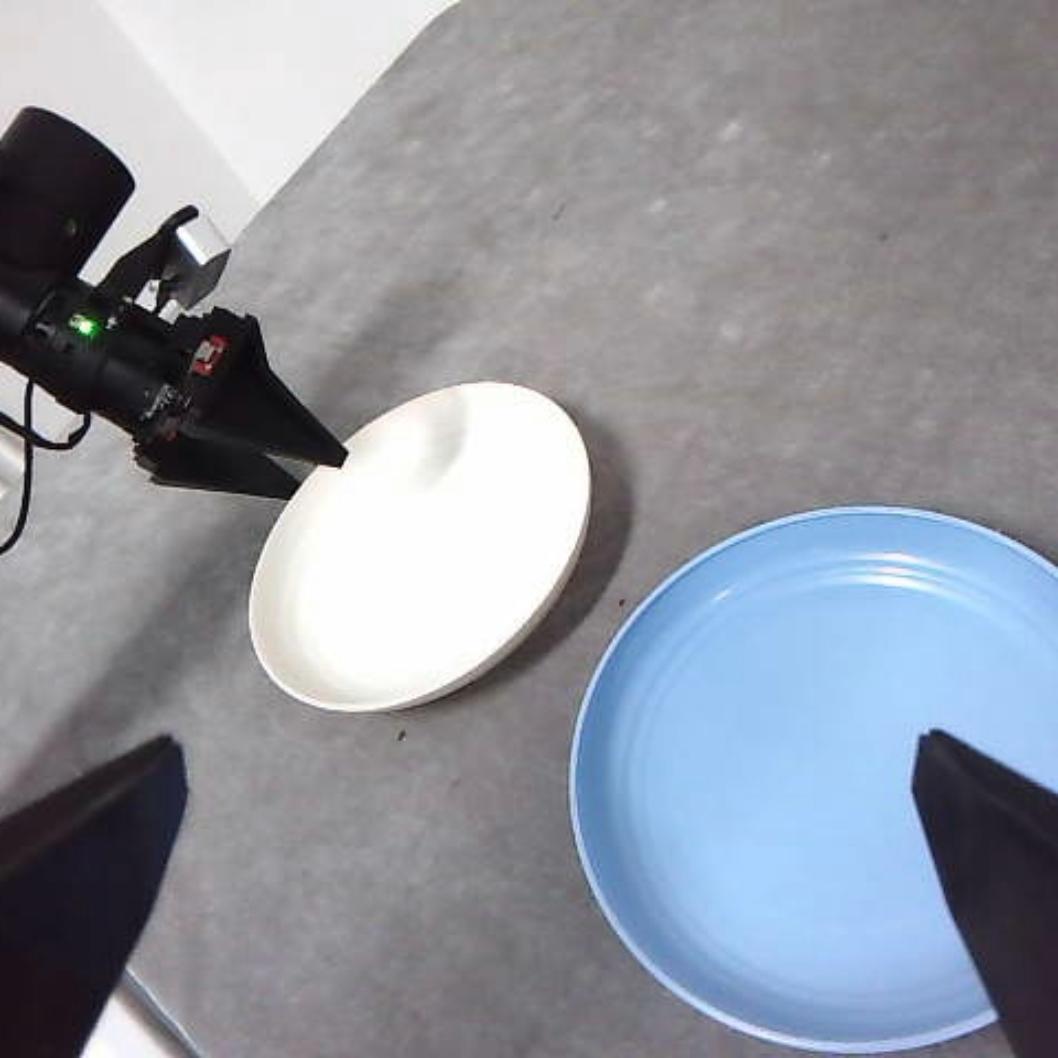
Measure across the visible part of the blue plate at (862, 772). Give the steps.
Real size ≈ 19.6 cm
Edge pixels: (668, 987), (1034, 554)
Size in pixels = sqrt((1034 - 668)^2 + (987 - 554)^2) = 567 px
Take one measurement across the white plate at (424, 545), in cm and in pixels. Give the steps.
Real size ≈ 19.6 cm
Edge pixels: (283, 691), (563, 410)
Size in pixels = sqrt((563 - 283)^2 + (691 - 410)^2) = 397 px
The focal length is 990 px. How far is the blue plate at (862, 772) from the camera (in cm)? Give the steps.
Depth = focal length * real size / size in pixels = 990 * 19.6 / 567 = 34.2 cm
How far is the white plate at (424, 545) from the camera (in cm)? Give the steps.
Depth = focal length * real size / size in pixels = 990 * 19.6 / 397 = 48.9 cm
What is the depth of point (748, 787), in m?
0.37
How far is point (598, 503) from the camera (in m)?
0.49
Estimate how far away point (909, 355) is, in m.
0.46
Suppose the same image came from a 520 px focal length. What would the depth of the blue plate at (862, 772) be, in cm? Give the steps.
Depth = focal length * real size / size in pixels = 520 * 19.6 / 567 = 18.0 cm
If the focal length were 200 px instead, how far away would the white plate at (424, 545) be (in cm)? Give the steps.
Depth = focal length * real size / size in pixels = 200 * 19.6 / 397 = 9.9 cm
